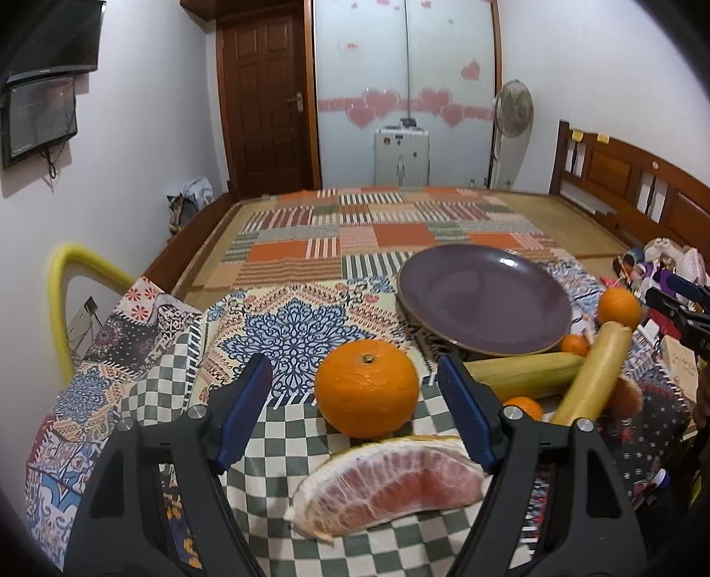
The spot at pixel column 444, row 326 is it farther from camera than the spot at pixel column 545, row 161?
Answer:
no
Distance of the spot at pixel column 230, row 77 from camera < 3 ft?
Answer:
no
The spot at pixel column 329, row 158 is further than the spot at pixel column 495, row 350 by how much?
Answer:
5.7 ft
